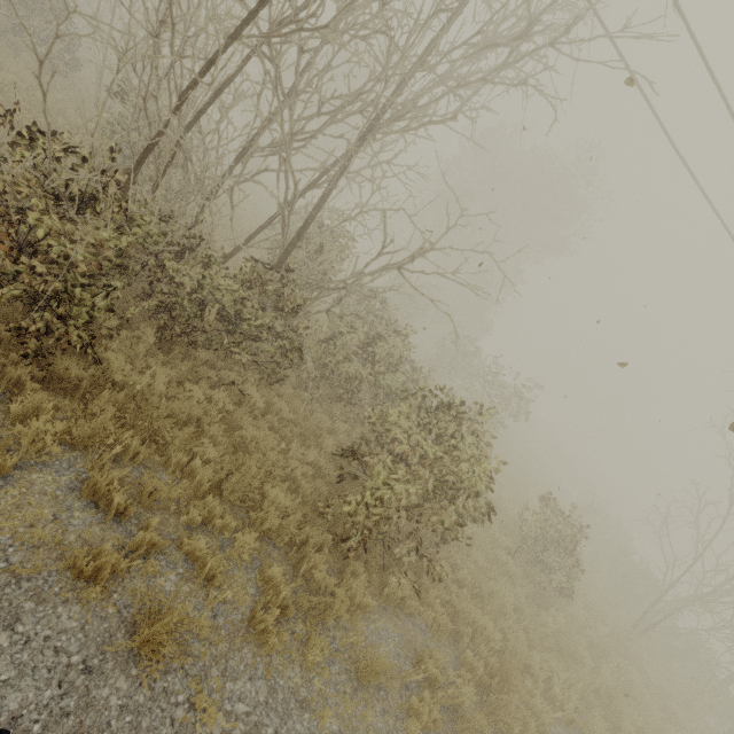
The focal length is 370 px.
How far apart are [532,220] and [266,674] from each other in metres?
30.7

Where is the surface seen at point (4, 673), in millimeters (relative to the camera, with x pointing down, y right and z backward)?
(2327, -2753, -2783)

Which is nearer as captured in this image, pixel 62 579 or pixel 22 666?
pixel 22 666

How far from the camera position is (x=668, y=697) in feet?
38.7

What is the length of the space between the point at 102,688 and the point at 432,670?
4377 millimetres

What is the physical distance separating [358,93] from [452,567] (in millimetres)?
9913

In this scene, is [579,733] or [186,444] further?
[579,733]

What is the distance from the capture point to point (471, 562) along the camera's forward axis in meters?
9.08

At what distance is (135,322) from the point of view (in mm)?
6496

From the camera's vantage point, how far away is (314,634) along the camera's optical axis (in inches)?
182

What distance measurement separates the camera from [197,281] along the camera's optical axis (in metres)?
6.66

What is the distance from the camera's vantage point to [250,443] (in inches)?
247

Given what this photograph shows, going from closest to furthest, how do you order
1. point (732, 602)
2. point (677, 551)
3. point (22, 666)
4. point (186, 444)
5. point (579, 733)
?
point (22, 666) → point (186, 444) → point (579, 733) → point (732, 602) → point (677, 551)

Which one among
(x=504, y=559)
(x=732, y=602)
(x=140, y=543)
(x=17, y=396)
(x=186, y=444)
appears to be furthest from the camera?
(x=732, y=602)

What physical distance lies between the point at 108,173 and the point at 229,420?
416 cm

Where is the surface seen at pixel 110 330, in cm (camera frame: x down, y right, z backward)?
(-59, -422, -604)

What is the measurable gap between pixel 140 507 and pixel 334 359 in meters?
5.67

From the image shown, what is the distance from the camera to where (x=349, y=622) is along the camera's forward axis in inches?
209

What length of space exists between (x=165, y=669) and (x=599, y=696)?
10674 mm

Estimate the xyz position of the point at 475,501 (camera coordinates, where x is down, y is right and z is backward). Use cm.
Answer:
(249, 200, -678)

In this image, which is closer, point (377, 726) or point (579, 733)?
point (377, 726)

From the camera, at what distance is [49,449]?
3.87 m
